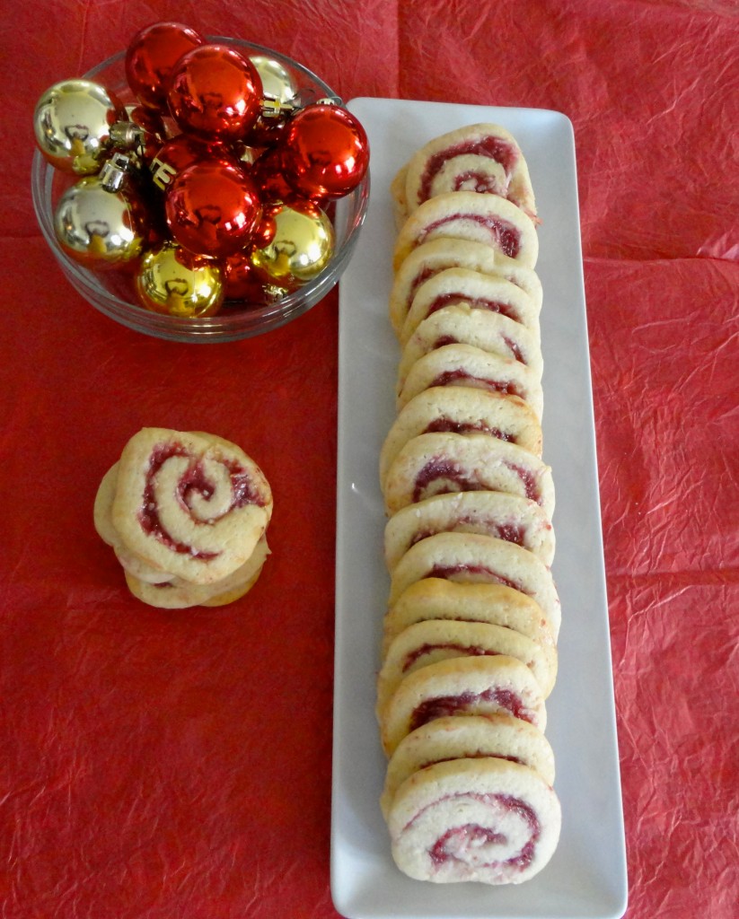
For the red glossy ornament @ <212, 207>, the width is 3 cm.
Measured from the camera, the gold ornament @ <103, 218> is 46 cm away.
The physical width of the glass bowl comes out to 12 cm.
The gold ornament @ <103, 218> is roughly 3 cm across.
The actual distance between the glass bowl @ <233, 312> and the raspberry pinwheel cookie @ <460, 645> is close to 16 cm.
